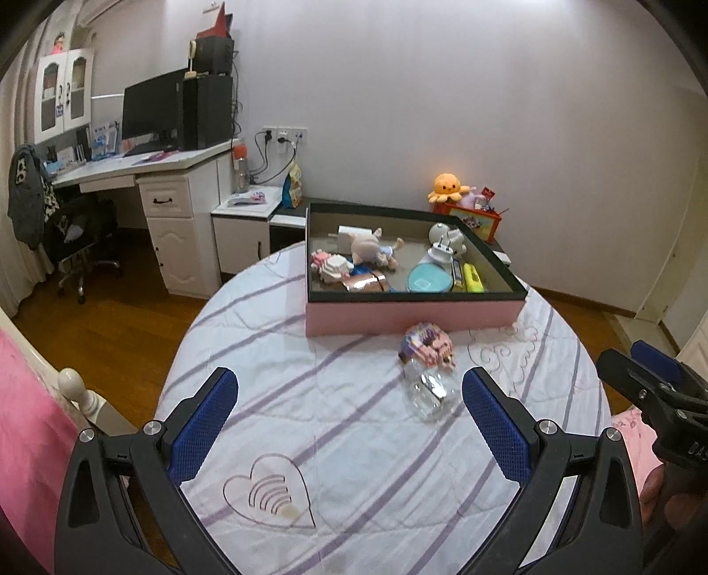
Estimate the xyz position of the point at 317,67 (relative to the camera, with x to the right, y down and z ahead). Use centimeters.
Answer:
(-14.8, -111.6, 101.9)

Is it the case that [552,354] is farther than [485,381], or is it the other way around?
[552,354]

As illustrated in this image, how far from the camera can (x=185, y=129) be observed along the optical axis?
0.93 meters

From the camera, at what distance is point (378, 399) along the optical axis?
9.35 inches

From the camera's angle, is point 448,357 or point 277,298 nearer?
point 448,357

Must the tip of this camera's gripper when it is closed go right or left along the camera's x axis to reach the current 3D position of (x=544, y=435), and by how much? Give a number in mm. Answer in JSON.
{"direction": "right", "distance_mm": 60}

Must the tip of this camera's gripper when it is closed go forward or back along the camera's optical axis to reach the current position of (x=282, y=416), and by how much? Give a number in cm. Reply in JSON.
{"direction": "forward", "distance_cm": 7.9}

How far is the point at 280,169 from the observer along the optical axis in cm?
136.6

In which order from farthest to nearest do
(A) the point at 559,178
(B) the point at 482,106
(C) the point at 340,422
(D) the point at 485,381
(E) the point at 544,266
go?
(E) the point at 544,266 → (A) the point at 559,178 → (B) the point at 482,106 → (C) the point at 340,422 → (D) the point at 485,381

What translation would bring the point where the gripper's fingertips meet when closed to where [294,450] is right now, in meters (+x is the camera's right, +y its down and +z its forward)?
(-0.041, 0.092, 0.057)

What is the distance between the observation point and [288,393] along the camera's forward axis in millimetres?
229

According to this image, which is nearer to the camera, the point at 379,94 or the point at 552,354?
the point at 552,354

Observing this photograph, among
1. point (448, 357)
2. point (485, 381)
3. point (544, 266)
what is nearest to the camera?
point (485, 381)

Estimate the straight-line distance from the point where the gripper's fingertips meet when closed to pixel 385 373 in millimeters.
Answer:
145

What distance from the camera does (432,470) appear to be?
0.18 m

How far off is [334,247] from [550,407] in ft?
1.26

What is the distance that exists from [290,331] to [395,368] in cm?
11.8

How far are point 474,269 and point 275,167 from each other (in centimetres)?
129.4

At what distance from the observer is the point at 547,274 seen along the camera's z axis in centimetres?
161.9

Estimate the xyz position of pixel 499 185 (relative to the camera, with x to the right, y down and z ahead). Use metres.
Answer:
(0.872, -0.606, 1.312)

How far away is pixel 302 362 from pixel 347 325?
0.204 ft

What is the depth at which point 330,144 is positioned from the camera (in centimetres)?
128.4

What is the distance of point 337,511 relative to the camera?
0.496 ft

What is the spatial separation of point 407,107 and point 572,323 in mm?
1861

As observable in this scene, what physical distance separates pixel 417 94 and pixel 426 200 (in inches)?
23.60

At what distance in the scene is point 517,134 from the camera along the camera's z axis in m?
1.11

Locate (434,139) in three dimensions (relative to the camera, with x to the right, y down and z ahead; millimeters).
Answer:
(453, -790, 1212)
